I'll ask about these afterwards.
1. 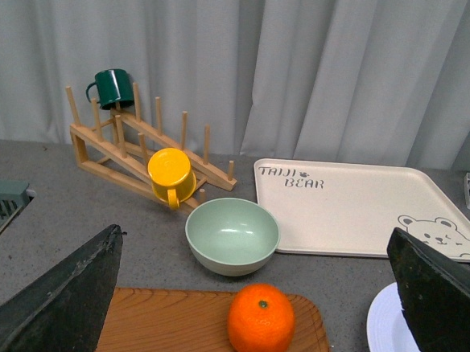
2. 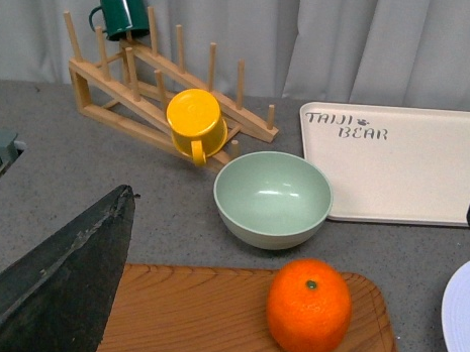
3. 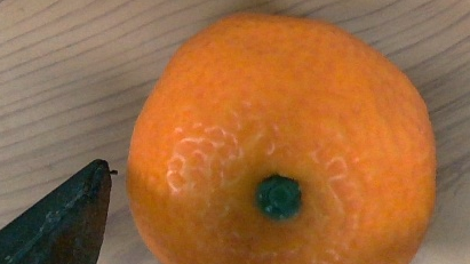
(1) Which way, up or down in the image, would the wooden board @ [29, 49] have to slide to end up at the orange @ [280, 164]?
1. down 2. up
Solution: 1
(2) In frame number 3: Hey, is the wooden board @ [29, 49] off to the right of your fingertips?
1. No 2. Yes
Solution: 1
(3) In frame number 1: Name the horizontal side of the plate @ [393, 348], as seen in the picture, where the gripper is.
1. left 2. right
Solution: 1
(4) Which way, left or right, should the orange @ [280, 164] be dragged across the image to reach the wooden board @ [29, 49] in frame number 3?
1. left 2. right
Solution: 1
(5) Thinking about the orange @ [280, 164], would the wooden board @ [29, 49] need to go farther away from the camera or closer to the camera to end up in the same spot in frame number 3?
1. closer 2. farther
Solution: 1
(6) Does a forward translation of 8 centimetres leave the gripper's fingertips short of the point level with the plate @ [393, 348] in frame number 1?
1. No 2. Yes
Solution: 2
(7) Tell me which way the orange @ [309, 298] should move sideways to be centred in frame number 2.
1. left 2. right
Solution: 1
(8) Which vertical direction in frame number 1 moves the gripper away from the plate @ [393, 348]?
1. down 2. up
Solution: 2
